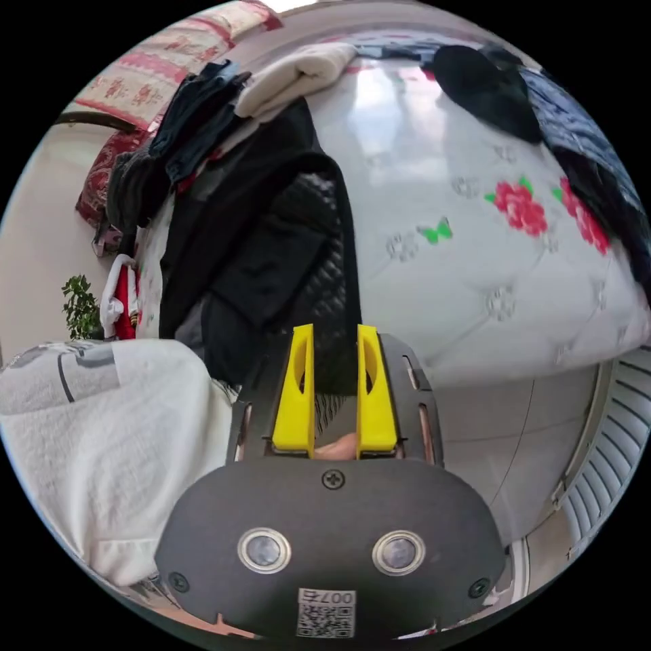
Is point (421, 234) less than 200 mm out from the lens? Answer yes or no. Yes
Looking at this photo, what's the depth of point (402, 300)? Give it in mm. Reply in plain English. It's roughly 154 mm from the lens.
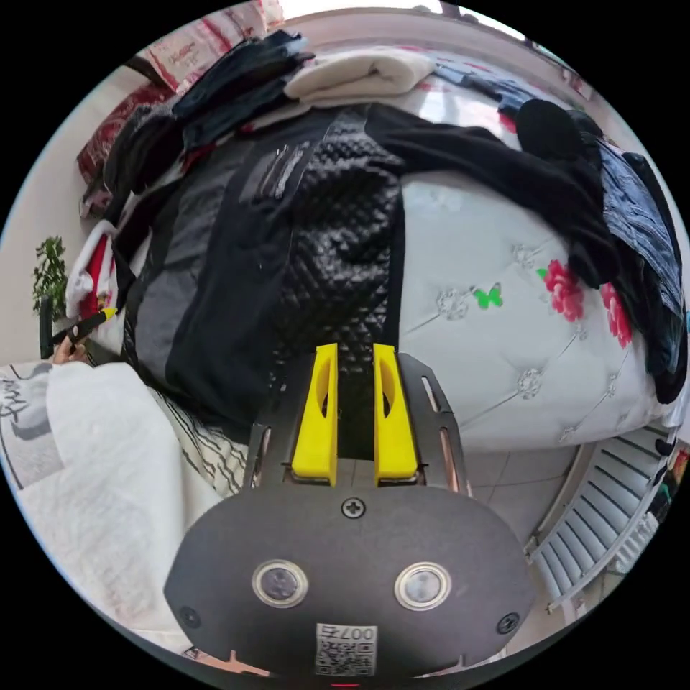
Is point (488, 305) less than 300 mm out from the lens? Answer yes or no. Yes
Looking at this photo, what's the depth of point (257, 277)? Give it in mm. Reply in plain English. It's roughly 193 mm from the lens.
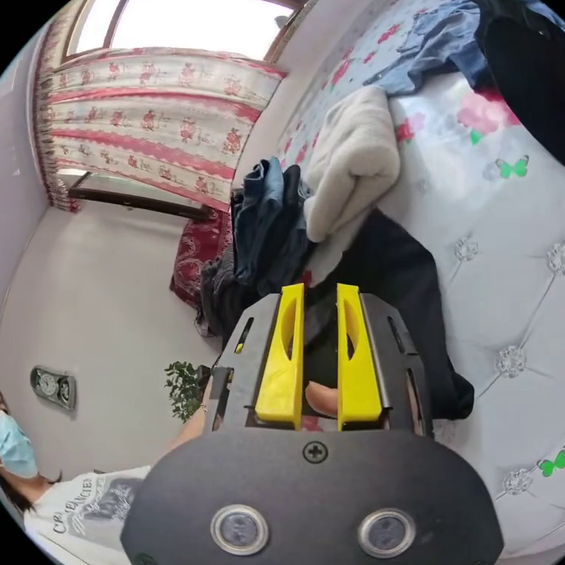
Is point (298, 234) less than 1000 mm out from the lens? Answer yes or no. Yes
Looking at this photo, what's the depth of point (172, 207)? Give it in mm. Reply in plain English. It's roughly 1453 mm from the lens.
